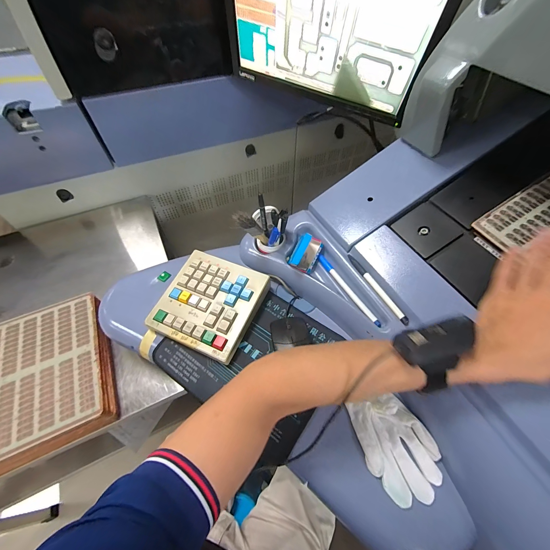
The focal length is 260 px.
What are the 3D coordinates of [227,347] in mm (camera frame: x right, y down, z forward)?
(-72, 110, 400)

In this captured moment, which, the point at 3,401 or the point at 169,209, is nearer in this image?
the point at 3,401

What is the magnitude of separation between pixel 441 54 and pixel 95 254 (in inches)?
31.17

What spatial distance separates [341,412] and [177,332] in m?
0.269

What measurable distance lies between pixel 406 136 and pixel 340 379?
434 mm

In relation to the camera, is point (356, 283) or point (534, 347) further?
point (356, 283)

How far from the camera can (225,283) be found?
45.0 centimetres

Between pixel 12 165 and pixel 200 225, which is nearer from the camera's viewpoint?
pixel 12 165

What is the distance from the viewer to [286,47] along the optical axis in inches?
19.25

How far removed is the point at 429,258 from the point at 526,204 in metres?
0.140

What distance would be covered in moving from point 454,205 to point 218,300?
0.398 metres

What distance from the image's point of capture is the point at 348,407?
36.9cm

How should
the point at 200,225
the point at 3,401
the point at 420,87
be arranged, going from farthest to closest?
the point at 200,225 > the point at 3,401 > the point at 420,87

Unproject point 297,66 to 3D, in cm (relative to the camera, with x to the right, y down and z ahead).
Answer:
(4.3, -40.0, 51.0)

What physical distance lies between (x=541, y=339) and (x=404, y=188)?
276 mm

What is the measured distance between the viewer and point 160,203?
0.857 m

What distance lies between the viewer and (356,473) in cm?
33.5

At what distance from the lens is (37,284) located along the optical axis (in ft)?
2.070

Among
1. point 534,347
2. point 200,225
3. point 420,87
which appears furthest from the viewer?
point 200,225

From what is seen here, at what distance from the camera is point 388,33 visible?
40.9 cm

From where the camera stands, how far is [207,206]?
3.086 ft

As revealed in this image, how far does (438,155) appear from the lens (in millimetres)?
442

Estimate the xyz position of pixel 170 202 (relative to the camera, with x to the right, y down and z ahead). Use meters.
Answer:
(-0.344, -0.238, 0.871)
